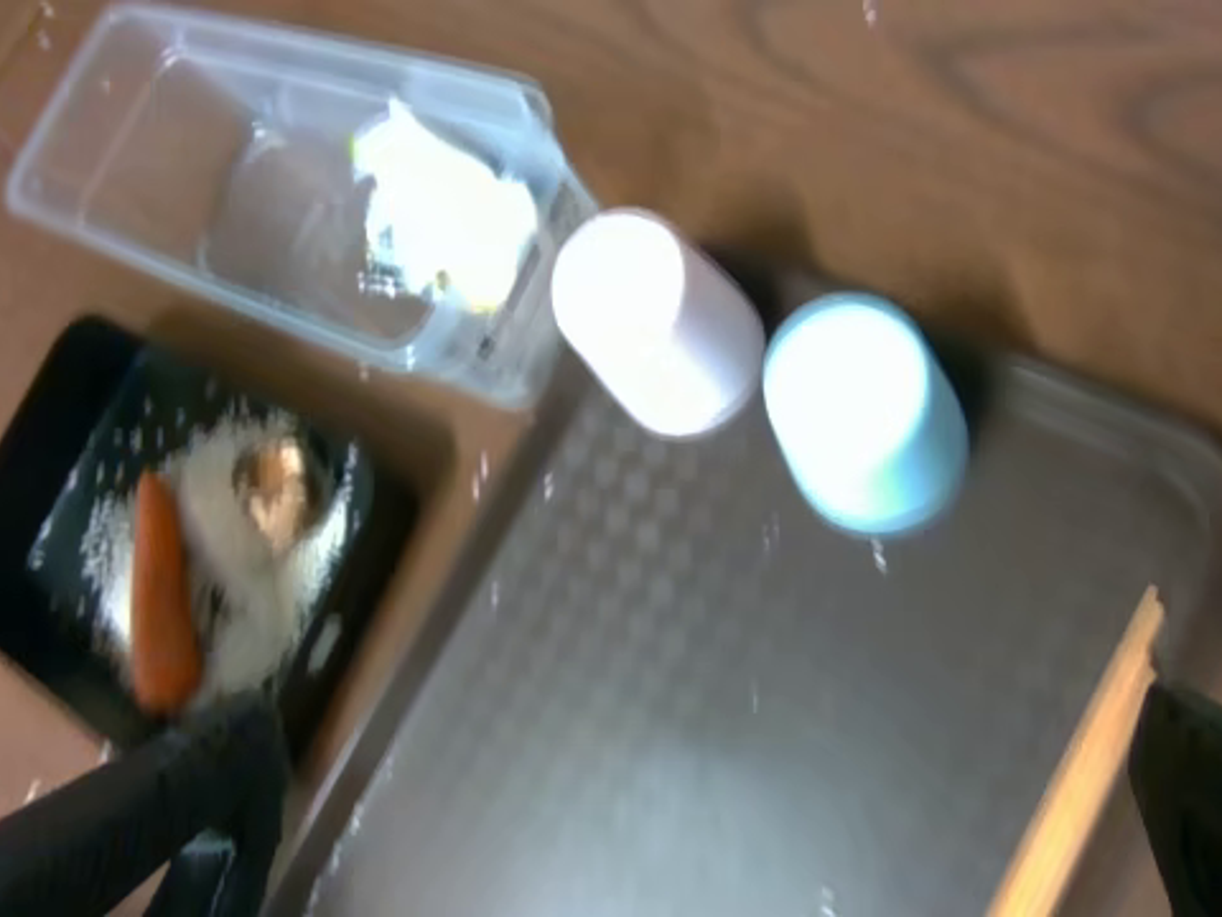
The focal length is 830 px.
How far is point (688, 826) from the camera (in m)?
0.340
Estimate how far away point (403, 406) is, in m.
0.442
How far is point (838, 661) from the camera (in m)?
0.338
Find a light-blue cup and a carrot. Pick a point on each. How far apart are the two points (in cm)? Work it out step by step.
Light-blue cup: pixel (864, 408), depth ≈ 27.5 cm
Carrot: pixel (164, 622), depth ≈ 42.7 cm
Difference in the image plane ≈ 35.2 cm
Depth difference = 42.7 - 27.5 = 15.2 cm
Straight-line distance = sqrt(difference in the image plane^2 + depth difference^2) = sqrt(35.2^2 + 15.2^2) = 38.3 cm
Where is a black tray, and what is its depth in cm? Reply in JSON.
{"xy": [11, 587], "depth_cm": 49.3}
